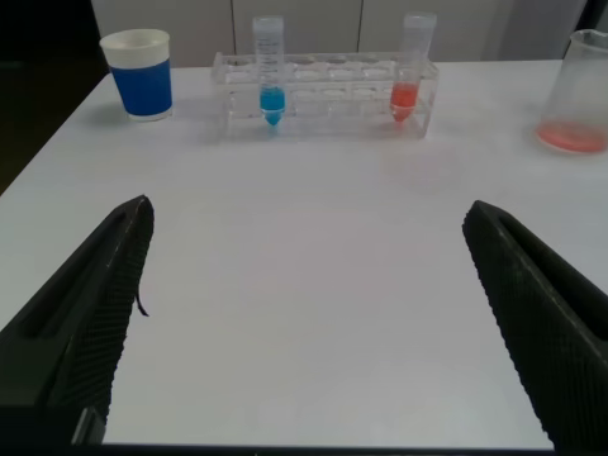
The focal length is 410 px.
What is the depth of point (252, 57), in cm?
47.4
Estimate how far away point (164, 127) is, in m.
0.494
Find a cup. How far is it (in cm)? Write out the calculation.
Location: (138, 61)
Opposite edges: (134, 29), (138, 120)
Size in the image = √((138 − 134)² + (120 − 29)²) = 91 px
Actual size ≈ 10.8 cm
Depth = focal length × actual size / size in the image = 410 × 10.8 / 91 = 48.7 cm
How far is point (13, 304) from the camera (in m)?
0.293
